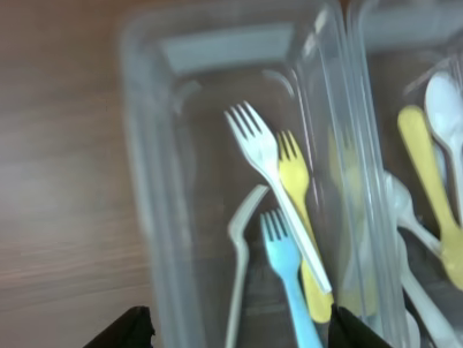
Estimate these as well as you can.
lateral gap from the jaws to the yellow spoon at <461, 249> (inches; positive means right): +7.2
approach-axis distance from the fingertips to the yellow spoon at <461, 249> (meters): 0.185
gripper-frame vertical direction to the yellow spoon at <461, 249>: down
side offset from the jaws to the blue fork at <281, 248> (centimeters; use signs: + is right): +3.4
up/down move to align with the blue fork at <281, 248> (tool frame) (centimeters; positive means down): +11.0
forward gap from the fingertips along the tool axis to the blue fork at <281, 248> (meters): 0.194
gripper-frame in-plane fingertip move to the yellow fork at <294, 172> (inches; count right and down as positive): +1.7, +1.9
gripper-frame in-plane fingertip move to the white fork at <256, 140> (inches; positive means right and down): +0.5, +1.0
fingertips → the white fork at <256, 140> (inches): 9.1
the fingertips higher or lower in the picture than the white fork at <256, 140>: lower
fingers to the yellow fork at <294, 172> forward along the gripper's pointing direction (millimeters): 215
